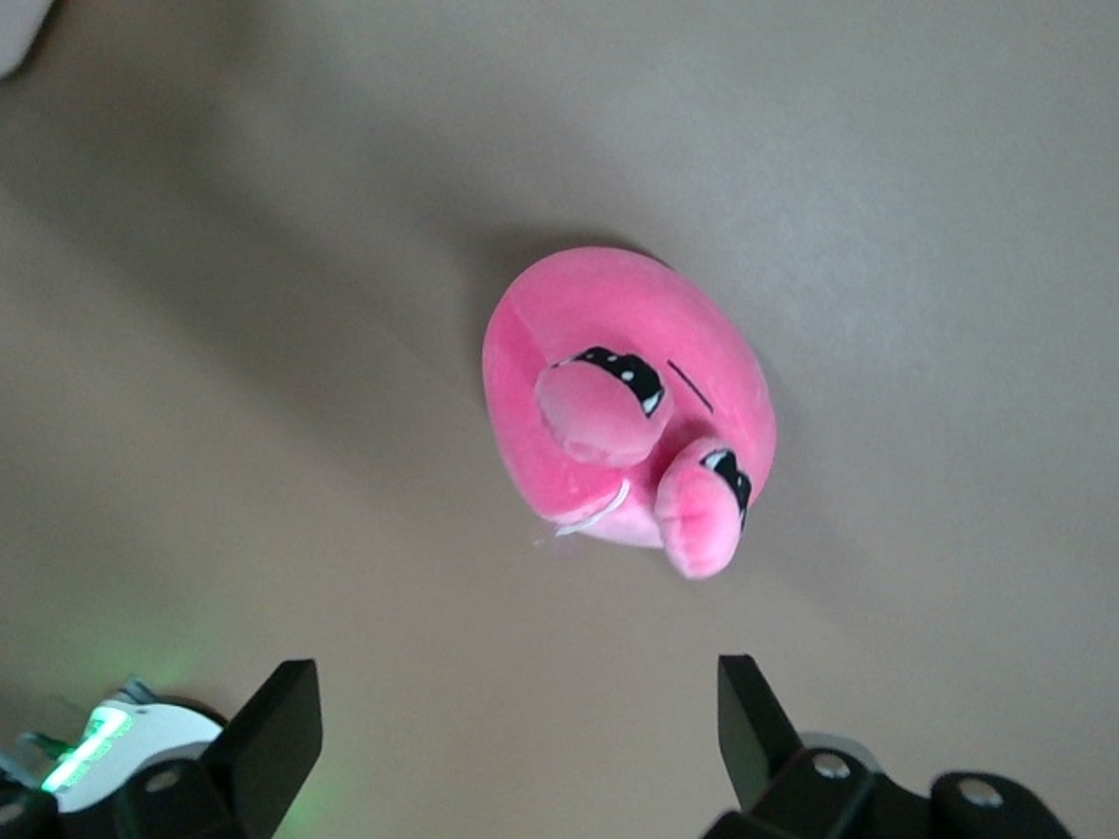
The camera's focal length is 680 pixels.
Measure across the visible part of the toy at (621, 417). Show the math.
True size ≈ 14.7 cm
Opposite edges: (582, 531), (672, 272)
Size in the image = sqrt((672 - 582)^2 + (531 - 272)^2) = 274 px
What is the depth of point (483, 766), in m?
0.581
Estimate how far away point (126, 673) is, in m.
0.617
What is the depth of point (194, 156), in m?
0.457
